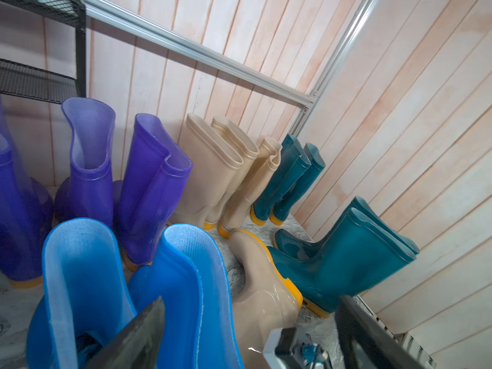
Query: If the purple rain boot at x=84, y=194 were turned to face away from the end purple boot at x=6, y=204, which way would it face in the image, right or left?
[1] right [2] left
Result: [1]
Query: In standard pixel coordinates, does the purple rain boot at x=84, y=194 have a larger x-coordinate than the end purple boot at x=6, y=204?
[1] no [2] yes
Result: [2]
